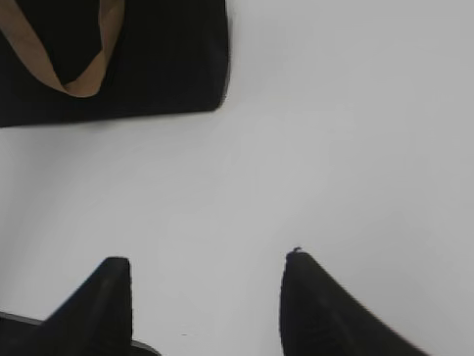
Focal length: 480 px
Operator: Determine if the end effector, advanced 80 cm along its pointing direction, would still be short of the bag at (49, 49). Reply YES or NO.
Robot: NO.
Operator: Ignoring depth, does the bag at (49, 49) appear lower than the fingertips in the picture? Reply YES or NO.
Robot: NO.
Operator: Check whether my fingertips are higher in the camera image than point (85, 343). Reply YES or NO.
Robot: YES.
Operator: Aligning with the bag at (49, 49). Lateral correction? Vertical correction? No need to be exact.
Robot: Approximately 13 cm left and 2 cm up.
